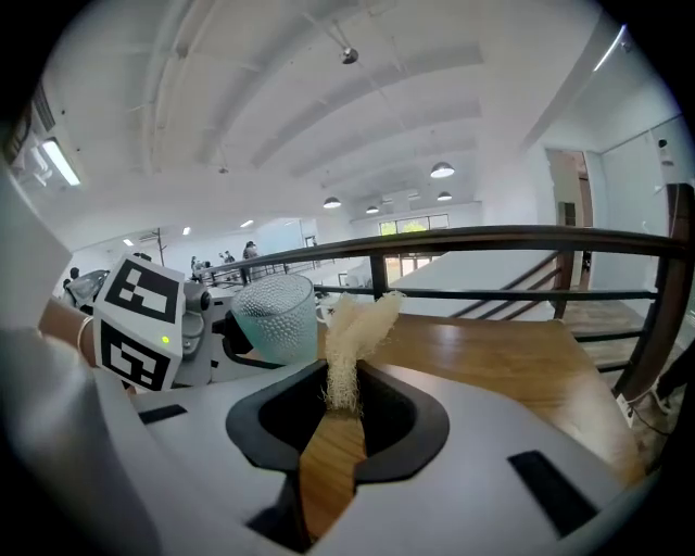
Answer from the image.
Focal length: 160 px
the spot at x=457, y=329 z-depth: 0.419 meters
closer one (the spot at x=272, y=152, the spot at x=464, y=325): The spot at x=464, y=325
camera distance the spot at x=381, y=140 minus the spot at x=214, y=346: 2.893 meters
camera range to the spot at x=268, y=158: 3.078 meters
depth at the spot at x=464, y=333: 0.392 meters
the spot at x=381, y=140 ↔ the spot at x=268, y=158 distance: 2.595 meters
